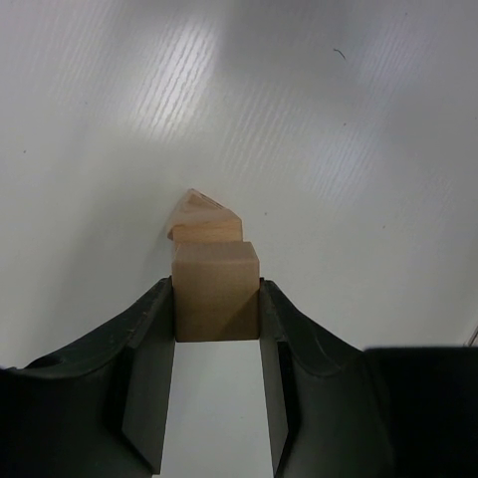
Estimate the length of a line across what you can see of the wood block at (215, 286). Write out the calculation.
True size ≈ 3.6 cm
Opposite edges: (215, 243), (217, 340)
Size in pixels = √((217 - 215)² + (340 - 243)²) = 97 px
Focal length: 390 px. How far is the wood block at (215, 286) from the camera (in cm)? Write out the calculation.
Depth = focal length · true size / size in pixels = 390 · 3.6 / 97 = 14.5 cm
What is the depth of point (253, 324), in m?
0.139
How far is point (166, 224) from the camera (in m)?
0.282
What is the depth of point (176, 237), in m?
0.179
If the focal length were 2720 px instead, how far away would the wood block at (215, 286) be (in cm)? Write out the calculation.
Depth = focal length · true size / size in pixels = 2720 · 3.6 / 97 = 100.9 cm
